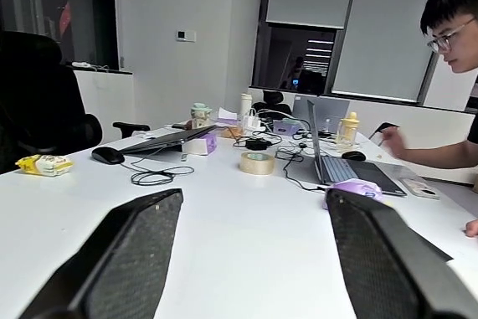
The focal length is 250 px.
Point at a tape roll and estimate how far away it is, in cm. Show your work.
Location: (254, 162)
Endpoints: (240, 163), (274, 163)
Size in the image = 274 - 240 = 34 px
Real size: about 10.4 cm
Distance = focal length * real size / size in the image = 250 * 10.4 / 34 = 76.5 cm
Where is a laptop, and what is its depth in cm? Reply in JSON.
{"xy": [333, 170], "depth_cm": 85.8}
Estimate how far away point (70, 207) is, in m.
0.486
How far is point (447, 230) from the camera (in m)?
0.564
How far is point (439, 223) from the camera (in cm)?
59.6
